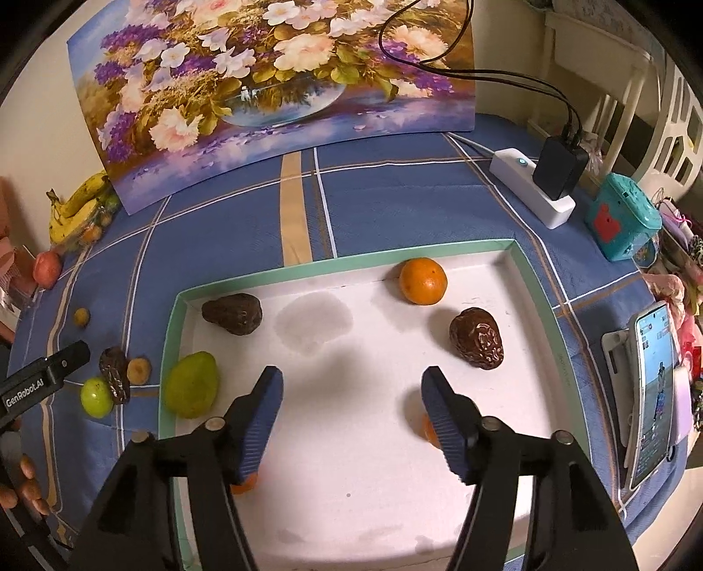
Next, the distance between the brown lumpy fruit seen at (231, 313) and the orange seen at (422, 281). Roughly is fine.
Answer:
about 141 millimeters
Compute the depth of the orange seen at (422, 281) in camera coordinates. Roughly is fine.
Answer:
about 184 millimeters
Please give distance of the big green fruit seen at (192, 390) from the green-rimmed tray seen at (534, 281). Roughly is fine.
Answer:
about 264 millimeters
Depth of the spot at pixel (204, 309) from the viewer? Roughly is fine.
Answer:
about 198 millimeters
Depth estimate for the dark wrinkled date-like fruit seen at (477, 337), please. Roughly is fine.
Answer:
about 157 millimeters
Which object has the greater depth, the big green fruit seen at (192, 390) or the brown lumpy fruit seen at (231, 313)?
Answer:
the brown lumpy fruit
